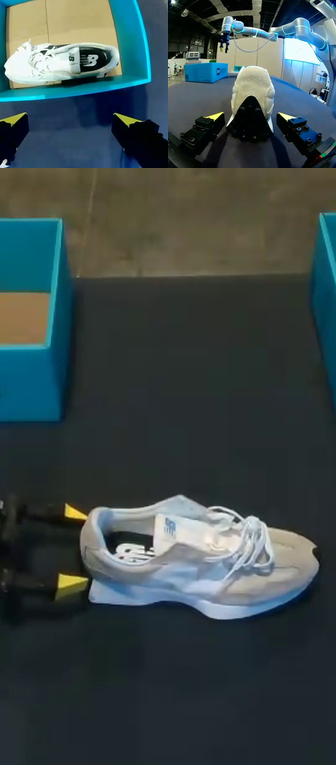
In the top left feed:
the boxed shoe at 63,62 est. width (centimeters): 7.6
lens-to-boxed shoe at 63,62 distance (centimeters): 23.8
